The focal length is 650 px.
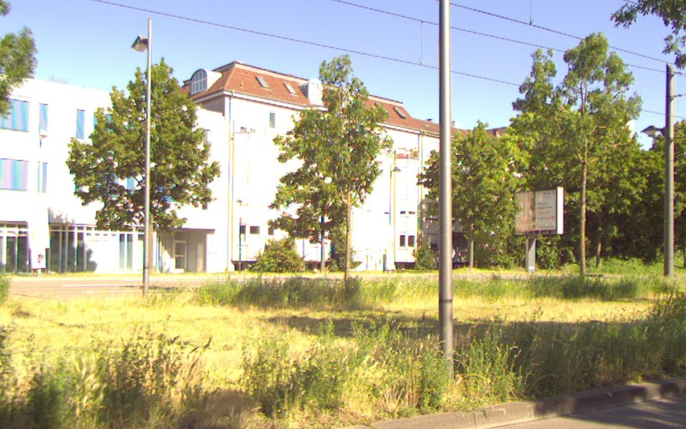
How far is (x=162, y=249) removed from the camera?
45185 mm

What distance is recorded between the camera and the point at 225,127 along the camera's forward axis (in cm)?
4818

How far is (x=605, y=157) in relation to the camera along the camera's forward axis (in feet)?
162

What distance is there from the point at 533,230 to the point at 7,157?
34.1 meters

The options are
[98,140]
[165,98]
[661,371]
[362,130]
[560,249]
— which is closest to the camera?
[661,371]

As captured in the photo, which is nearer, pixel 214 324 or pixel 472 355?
pixel 472 355

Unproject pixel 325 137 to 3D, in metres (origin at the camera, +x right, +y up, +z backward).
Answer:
(-0.51, 2.02, -17.86)

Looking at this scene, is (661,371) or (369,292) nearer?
(661,371)

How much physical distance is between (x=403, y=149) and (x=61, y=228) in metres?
32.8

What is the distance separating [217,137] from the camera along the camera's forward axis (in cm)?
4585

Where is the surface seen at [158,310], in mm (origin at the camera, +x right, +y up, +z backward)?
(-3627, -1811, -12517)

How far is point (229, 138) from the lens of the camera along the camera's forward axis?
4837 cm

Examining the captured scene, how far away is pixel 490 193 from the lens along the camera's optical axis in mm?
40514

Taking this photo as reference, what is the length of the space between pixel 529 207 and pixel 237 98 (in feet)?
73.5

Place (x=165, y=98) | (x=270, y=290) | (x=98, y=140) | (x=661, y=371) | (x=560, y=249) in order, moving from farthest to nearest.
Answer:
(x=560, y=249)
(x=165, y=98)
(x=98, y=140)
(x=270, y=290)
(x=661, y=371)

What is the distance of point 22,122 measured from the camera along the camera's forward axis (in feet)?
121

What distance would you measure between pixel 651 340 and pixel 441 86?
157 inches

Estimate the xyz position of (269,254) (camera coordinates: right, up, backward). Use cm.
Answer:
(-546, -287, -4794)

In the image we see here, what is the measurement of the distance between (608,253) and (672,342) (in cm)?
4406

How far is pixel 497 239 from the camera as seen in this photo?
46.5 metres

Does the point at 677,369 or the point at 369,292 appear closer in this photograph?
the point at 677,369

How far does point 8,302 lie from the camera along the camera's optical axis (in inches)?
490

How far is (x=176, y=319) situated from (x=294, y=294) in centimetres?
520
